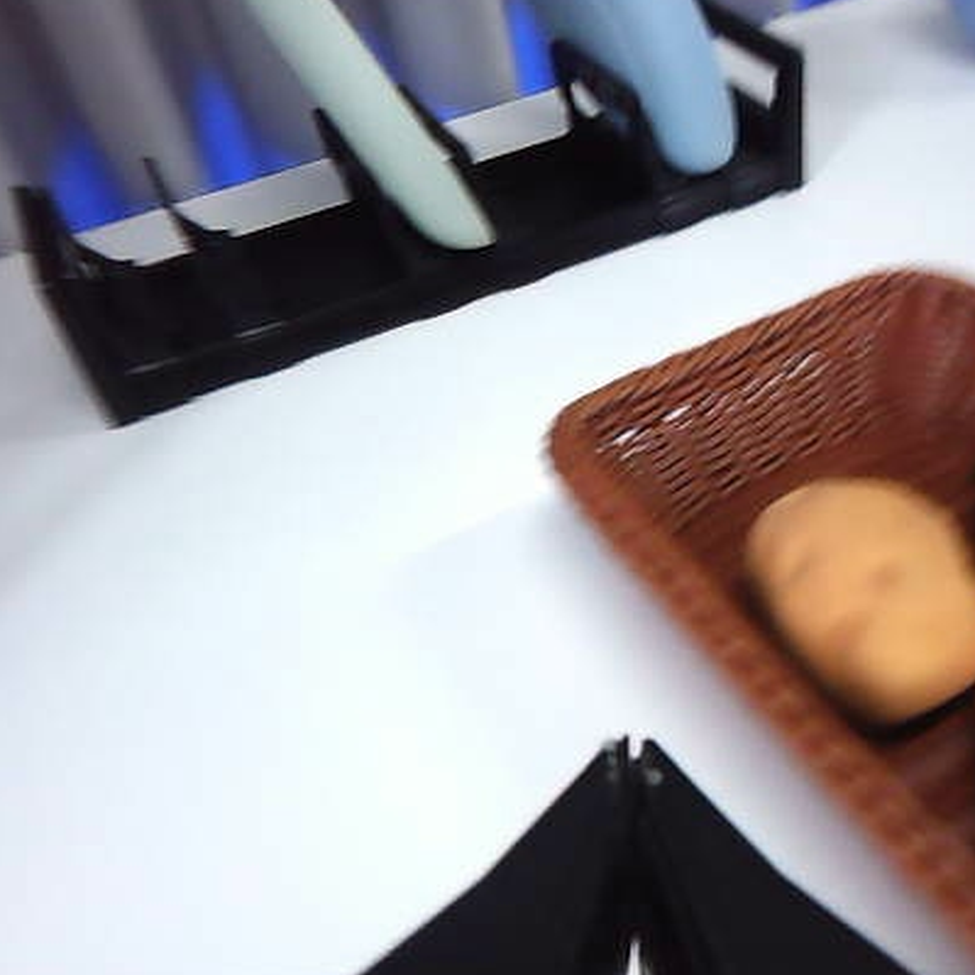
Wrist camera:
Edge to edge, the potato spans 65mm.
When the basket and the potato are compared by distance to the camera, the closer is the potato.
